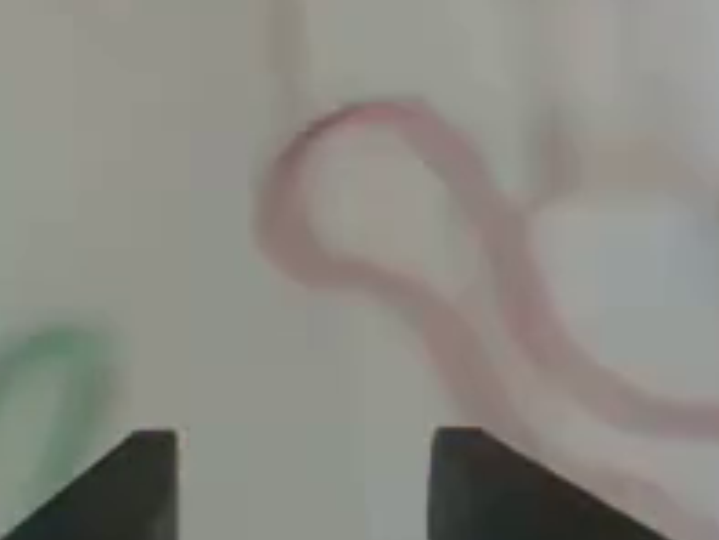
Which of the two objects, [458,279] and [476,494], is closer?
[476,494]

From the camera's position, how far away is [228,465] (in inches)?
10.04

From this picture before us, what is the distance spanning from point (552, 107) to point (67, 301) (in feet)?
0.360

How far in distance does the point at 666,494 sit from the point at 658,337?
33mm

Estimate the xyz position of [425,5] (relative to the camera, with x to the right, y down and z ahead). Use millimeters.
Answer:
(13, -54, 247)

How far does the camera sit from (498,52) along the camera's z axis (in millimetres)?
249

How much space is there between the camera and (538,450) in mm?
256

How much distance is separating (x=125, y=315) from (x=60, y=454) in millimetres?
34

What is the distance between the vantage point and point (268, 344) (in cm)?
25.3

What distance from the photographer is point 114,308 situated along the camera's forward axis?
25.2cm

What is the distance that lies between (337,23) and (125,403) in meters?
0.093

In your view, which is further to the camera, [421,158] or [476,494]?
[421,158]

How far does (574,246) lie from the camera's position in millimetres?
253

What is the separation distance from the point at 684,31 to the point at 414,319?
0.261 ft

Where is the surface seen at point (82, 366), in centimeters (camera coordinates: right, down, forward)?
(-6.1, 2.1, 25.3)

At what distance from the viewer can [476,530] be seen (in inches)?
3.68

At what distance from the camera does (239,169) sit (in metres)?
0.249

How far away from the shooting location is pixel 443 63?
0.816 feet

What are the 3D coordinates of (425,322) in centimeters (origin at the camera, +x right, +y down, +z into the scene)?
(1.3, 1.1, 25.3)

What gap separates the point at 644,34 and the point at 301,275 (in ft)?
0.279
